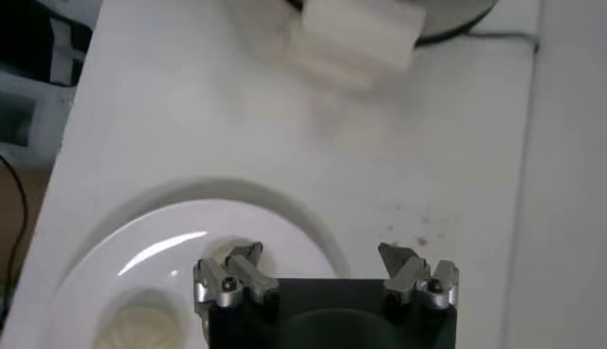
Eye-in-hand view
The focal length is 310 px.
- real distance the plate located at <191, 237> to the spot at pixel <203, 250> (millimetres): 21
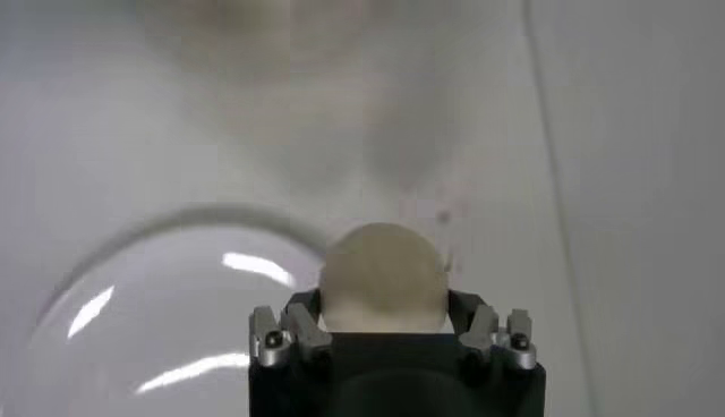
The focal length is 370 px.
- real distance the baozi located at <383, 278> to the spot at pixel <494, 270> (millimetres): 233
